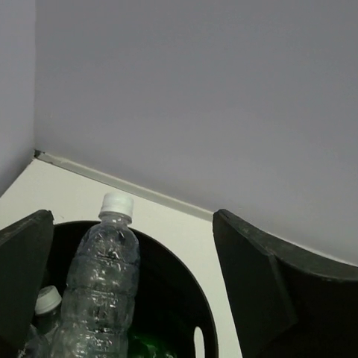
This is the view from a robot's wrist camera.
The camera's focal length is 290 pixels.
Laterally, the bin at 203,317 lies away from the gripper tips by 5.9 cm to the right.
